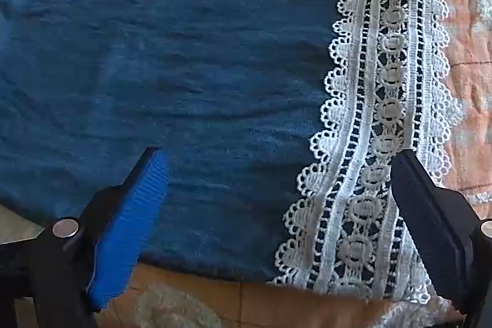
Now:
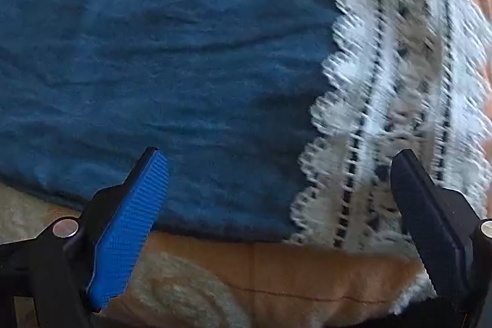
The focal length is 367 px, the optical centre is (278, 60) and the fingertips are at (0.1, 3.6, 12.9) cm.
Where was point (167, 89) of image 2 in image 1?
[174, 151]
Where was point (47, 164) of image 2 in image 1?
[65, 204]
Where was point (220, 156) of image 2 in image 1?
[218, 211]
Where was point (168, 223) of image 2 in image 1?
[171, 262]
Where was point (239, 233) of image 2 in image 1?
[230, 274]
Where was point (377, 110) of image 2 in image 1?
[350, 178]
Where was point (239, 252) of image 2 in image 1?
[229, 289]
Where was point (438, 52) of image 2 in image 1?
[407, 131]
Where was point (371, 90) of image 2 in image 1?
[346, 162]
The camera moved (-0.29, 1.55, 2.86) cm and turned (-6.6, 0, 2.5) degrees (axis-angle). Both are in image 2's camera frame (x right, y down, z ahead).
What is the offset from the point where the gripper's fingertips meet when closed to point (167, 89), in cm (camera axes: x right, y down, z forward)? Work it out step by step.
Match in image 1: (174, 151)
Lens distortion: too large to triangulate
Depth ≈ 16.3 cm
Right of the camera ≈ -5.1 cm
Down from the camera ≈ 1.3 cm
Offset = (right, down, depth) - fingertips = (-5.1, 1.3, 16.3) - (0.1, 3.6, 12.9) = (-5.2, -2.3, 3.4) cm
Between the fingers? no
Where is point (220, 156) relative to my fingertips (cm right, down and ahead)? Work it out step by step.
Match in image 1: (218, 211)
Lens distortion: too large to triangulate
Depth ≈ 14.4 cm
Right of the camera ≈ -2.4 cm
Down from the camera ≈ 3.9 cm
Offset = (right, down, depth) - fingertips = (-2.4, 3.9, 14.4) - (0.1, 3.6, 12.9) = (-2.5, 0.3, 1.5) cm
Between the fingers? maybe
